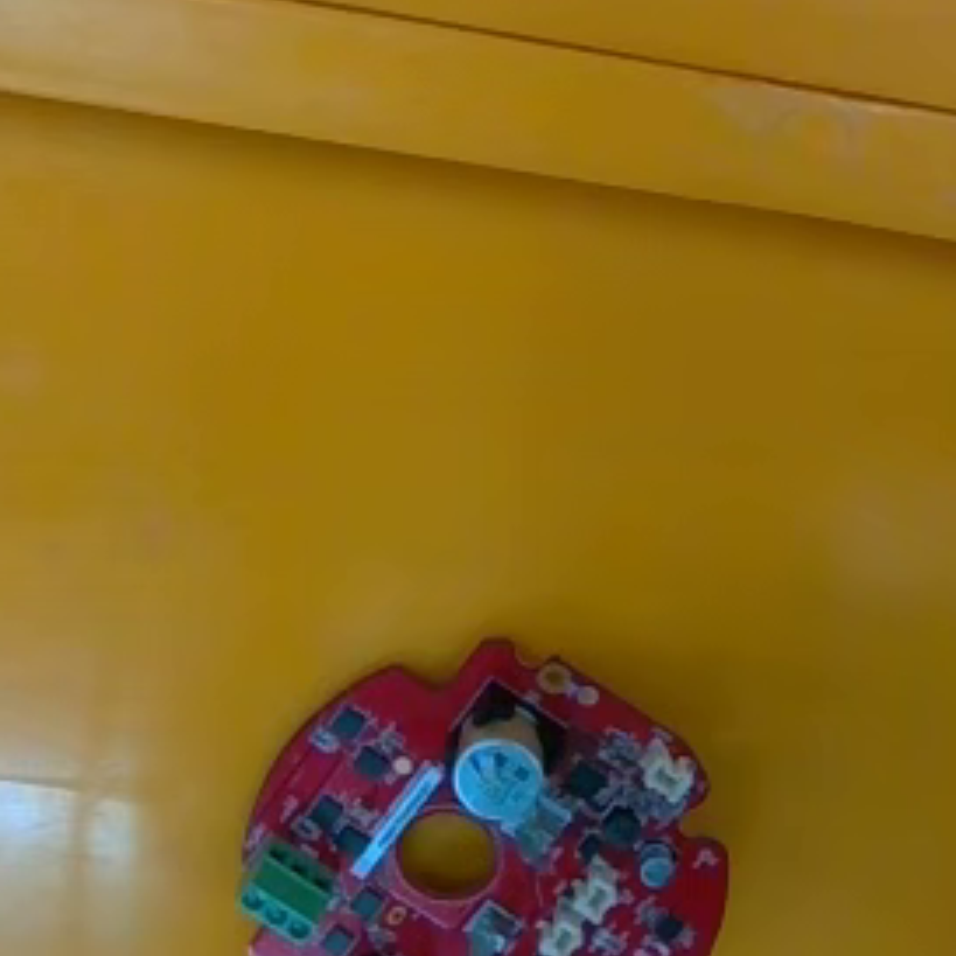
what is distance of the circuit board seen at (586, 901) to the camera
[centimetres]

25.9 centimetres.

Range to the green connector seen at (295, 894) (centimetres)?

25.7 centimetres.

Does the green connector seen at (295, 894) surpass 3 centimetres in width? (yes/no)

No.

